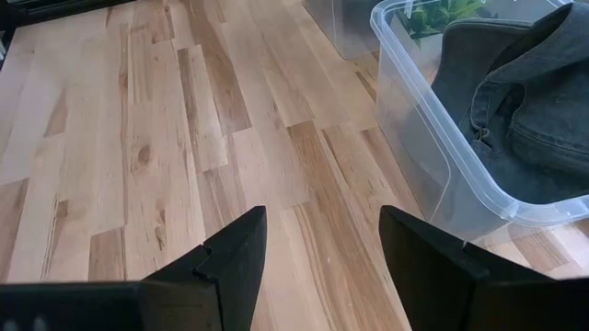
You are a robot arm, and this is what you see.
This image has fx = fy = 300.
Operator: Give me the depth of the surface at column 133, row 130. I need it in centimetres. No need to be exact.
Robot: 44 centimetres
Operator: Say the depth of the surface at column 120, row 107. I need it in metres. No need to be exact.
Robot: 0.46 metres
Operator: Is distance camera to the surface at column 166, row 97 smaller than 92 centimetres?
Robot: Yep
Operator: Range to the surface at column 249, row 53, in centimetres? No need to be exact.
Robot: 51 centimetres
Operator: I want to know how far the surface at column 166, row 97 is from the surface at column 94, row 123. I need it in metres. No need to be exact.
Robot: 0.11 metres
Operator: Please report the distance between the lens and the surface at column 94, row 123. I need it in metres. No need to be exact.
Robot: 0.45 metres
